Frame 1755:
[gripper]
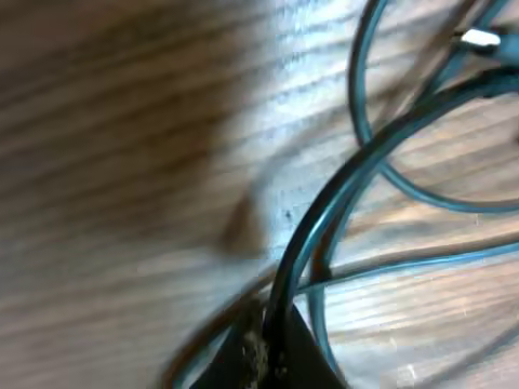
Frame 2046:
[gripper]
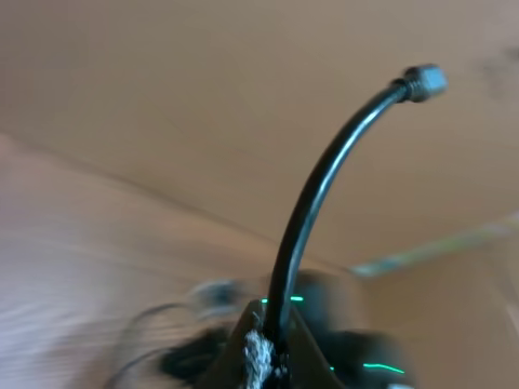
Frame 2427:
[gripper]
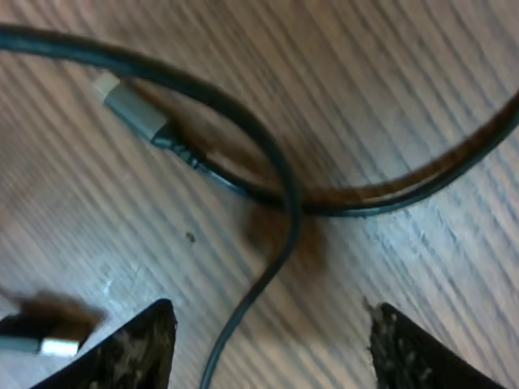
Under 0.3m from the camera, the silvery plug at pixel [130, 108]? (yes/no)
yes
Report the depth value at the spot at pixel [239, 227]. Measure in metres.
0.127
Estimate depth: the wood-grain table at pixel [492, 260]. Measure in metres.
0.122
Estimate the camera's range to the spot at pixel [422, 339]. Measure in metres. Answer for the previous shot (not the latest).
1.060
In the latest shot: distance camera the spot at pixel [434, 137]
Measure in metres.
0.116
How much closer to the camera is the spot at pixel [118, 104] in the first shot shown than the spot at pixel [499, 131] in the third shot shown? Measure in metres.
0.029
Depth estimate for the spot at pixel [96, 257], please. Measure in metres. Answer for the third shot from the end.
0.101
